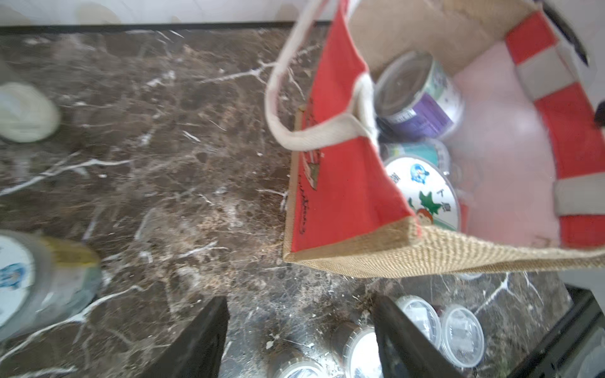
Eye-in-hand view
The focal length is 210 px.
farther from lens, the spot at (87,197) or the spot at (221,112) - The spot at (221,112).
the spot at (523,63) range from camera - 8.7 inches.
viewer distance to the spot at (258,134) - 13.8 inches.
distance from camera to the spot at (306,62) - 16.6 inches.
the spot at (74,196) depth estimate - 10.3 inches.
measured depth of the spot at (442,239) - 3.9 inches.
